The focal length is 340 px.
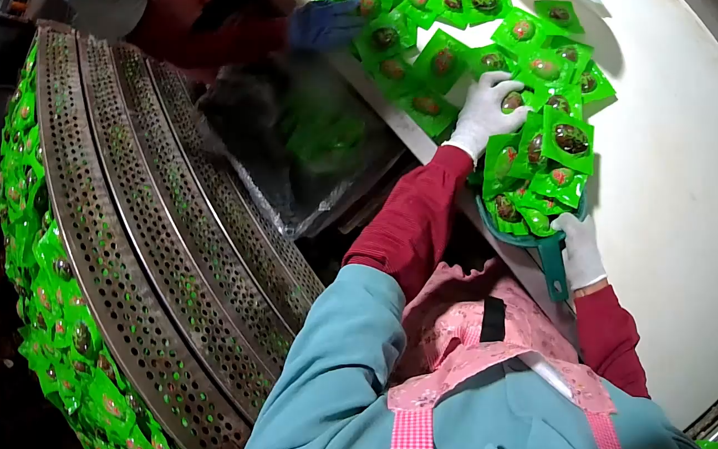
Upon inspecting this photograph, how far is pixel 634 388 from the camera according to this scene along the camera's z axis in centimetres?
28.4

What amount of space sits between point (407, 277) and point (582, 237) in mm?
235

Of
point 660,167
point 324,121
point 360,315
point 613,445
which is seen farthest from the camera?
point 324,121

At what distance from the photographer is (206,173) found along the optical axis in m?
0.814

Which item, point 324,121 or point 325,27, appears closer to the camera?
point 325,27

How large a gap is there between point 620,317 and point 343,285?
349 millimetres

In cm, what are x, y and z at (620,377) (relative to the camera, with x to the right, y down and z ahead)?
(31.0, 19.4, 29.3)

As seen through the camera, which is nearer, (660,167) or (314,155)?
(660,167)

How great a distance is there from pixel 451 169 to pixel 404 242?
11.9 centimetres

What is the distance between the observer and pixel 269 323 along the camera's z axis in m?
0.686

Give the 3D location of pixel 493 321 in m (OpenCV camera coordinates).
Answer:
(0.176, 0.131, 0.414)

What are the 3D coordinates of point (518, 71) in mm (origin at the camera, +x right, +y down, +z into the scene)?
(242, -240, 449)

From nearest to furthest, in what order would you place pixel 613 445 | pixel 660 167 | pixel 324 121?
pixel 613 445 < pixel 660 167 < pixel 324 121

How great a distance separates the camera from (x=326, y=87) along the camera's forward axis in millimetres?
773

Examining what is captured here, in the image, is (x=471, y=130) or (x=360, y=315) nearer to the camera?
(x=360, y=315)

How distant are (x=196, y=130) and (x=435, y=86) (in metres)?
0.682

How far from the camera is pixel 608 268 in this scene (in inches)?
18.70

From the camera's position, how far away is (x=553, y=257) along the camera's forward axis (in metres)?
0.400

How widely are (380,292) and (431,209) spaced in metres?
0.121

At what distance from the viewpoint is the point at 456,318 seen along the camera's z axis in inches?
17.90

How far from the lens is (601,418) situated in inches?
7.22

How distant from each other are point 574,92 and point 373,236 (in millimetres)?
377

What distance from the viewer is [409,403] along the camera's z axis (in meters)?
0.245
